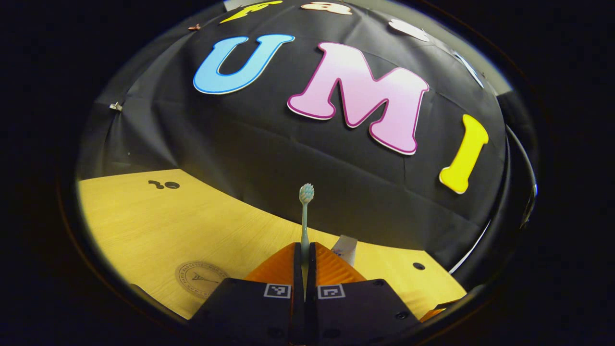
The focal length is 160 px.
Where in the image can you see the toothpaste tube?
(346,246)

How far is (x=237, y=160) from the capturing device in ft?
1.345

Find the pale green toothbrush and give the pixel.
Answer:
(305, 218)

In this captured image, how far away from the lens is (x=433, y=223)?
38.8cm

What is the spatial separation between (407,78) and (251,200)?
0.653m

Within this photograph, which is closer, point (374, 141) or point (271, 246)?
point (271, 246)

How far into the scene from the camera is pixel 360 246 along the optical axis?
39.9cm

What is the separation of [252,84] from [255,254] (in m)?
0.471

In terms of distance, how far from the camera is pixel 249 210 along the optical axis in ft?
1.401

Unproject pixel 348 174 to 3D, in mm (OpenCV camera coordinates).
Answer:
(107, -8, 384)

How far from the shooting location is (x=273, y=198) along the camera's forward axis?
0.435 m

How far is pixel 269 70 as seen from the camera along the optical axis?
0.318 m

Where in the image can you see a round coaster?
(199, 278)

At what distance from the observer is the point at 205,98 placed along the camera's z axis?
350 millimetres

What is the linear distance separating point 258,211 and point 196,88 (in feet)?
1.698

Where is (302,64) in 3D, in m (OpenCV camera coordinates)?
(-0.010, -0.343, 0.309)

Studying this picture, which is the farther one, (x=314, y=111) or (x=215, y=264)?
(x=314, y=111)

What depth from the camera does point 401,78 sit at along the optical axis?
293mm

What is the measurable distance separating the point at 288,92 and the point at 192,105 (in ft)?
1.118
